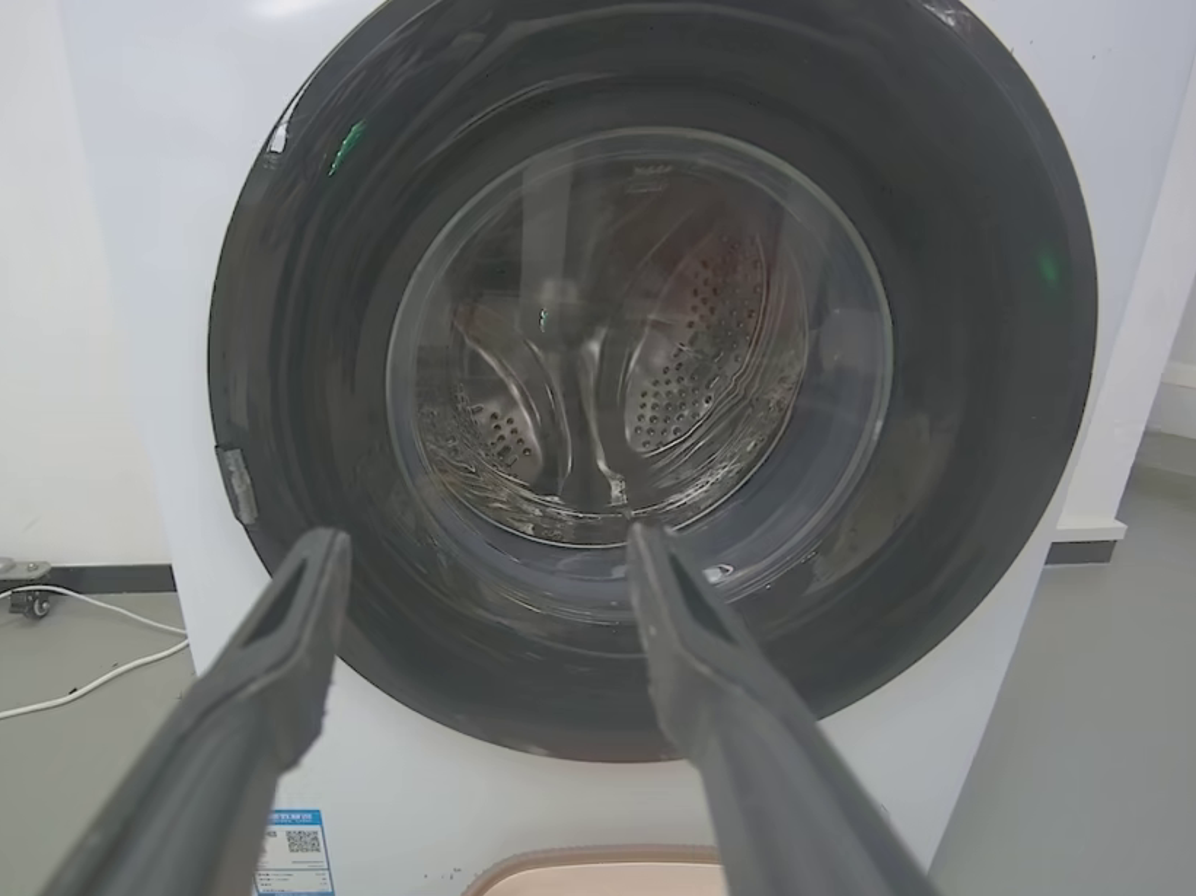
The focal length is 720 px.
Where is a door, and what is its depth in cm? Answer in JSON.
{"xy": [975, 363], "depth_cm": 39.9}
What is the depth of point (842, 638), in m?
0.468
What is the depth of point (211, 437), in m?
0.445
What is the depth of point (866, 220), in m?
0.382
